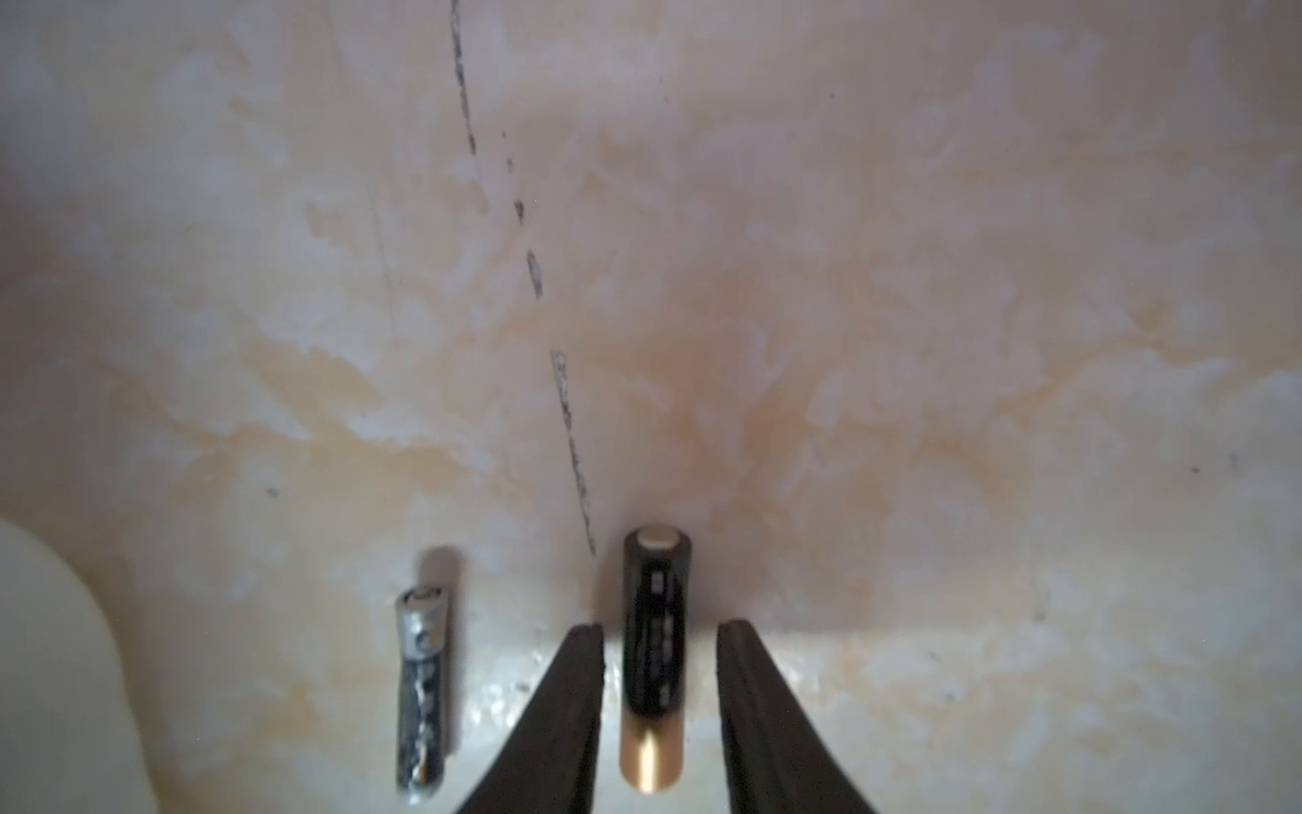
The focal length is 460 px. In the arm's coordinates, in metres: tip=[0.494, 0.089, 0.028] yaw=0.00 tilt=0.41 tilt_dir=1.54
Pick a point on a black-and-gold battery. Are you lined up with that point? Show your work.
Black-and-gold battery: at (658, 547)
Going straight down, the gripper lands at: (657, 661)
Gap right in the picture ≈ 0.000 m
Gap up in the picture ≈ 0.024 m
Picture right, in the arm's axes = (cos(yaw), sin(yaw)) = (cos(0.00), sin(0.00)) = (1.000, 0.000)
Picture up, in the arm's axes = (-sin(yaw), cos(yaw)) = (0.000, 1.000)
Move = gap right × picture right + gap up × picture up = 0.000 × (1.000, 0.000) + 0.024 × (0.000, 1.000) = (0.000, 0.024) m
Target = tip + move = (0.494, 0.089) + (0.000, 0.024) = (0.494, 0.113) m
Distance to move = √(0.000² + 0.024²) = 0.024 m
Lined up (within 0.02 m)? 0.024 ≥ 0.02, so no
